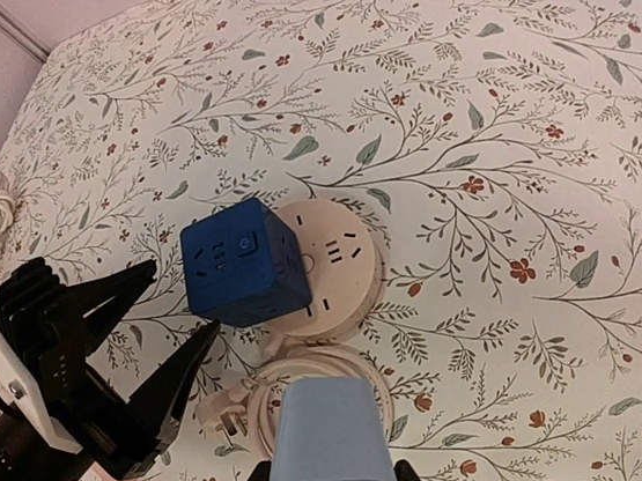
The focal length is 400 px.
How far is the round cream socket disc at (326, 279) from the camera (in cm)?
28.3
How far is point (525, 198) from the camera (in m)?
0.270
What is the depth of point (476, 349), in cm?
25.5
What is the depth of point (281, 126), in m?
0.350
